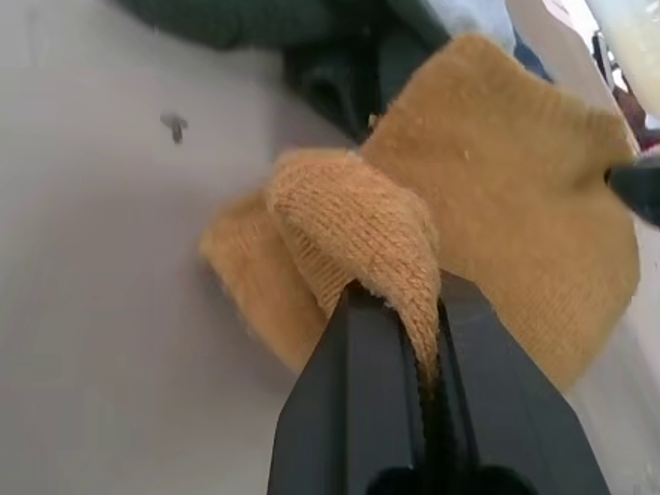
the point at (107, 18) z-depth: 14.8cm
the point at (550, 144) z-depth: 16.7cm
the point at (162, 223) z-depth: 13.4cm
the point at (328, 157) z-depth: 9.4cm
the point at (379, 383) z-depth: 6.6cm
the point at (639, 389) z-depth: 31.1cm
